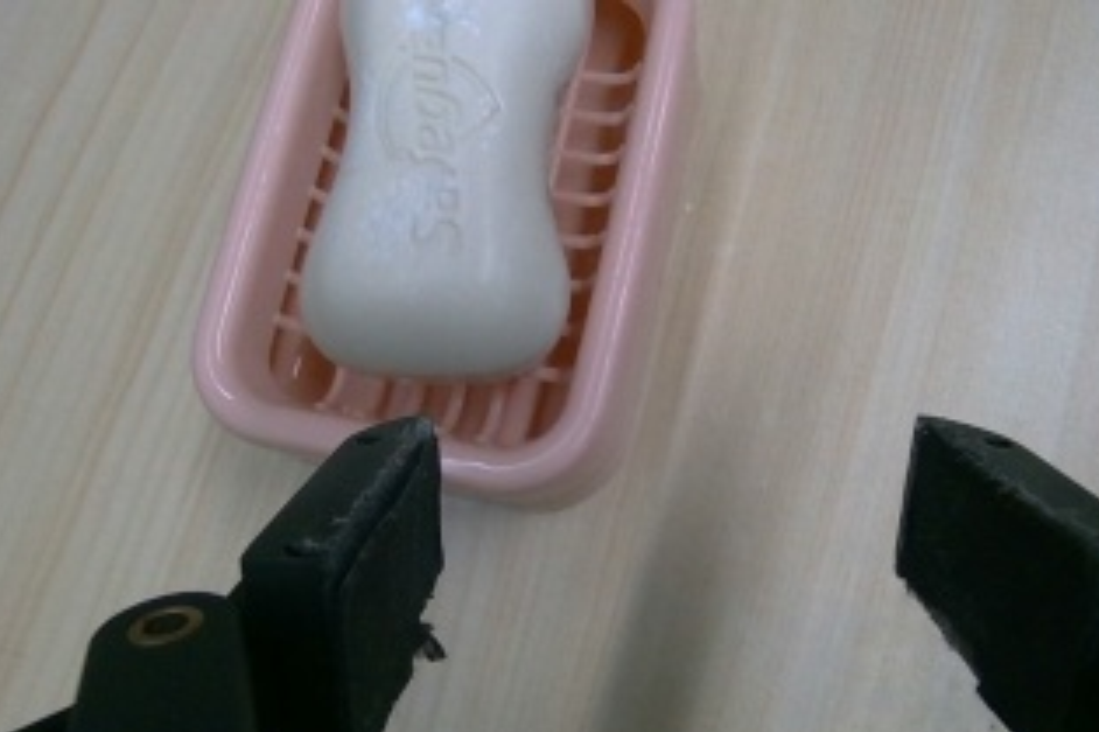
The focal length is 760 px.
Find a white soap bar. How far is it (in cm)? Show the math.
Pixel: (439, 271)
Edge pixels: (338, 176), (548, 192)
Size in the image = √((548 - 338)² + (192 - 176)²) = 211 px
Physical size ≈ 3.8 cm
Distance from the camera = focal length × physical size / size in the image = 760 × 3.8 / 211 = 13.7 cm
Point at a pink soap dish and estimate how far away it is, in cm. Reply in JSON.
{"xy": [292, 411], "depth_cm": 14.7}
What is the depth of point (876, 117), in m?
0.18
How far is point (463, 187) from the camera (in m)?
0.13
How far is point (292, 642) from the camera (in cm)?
6.8
